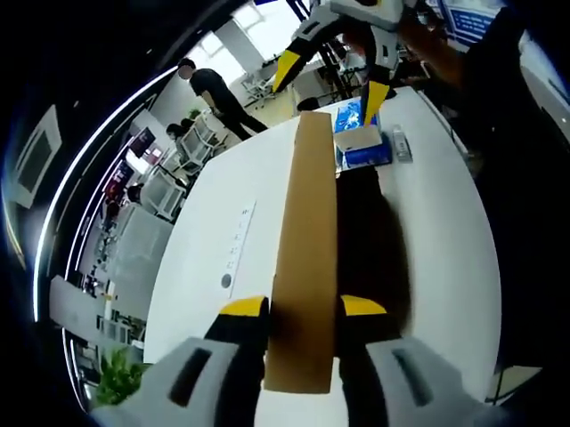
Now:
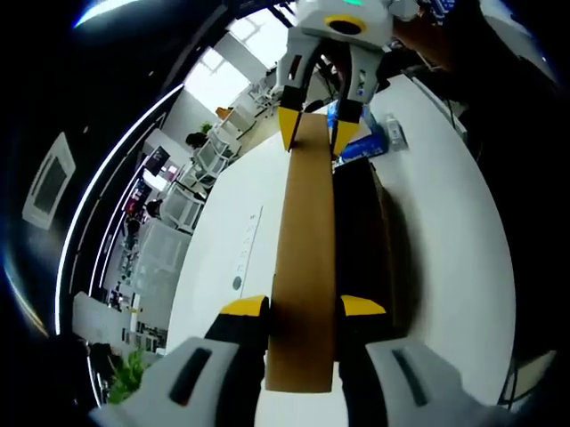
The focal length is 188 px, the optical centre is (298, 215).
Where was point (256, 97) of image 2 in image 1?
[248, 87]
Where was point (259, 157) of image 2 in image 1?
[253, 150]
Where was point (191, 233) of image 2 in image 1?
[170, 221]
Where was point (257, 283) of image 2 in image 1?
[250, 282]
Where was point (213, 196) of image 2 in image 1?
[199, 185]
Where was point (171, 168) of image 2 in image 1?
[155, 151]
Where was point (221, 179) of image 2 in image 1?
[208, 168]
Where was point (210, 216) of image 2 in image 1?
[195, 206]
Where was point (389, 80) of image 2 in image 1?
[396, 90]
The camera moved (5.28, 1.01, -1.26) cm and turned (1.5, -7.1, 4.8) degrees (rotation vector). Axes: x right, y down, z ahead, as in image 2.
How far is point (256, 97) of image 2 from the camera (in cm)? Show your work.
Same point in image 1: (248, 87)
Lens distortion: too large to triangulate
Estimated depth ≈ 382.5 cm
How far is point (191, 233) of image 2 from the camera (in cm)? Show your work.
Same point in image 1: (170, 221)
Lens distortion: too large to triangulate
Estimated depth ≈ 222.7 cm
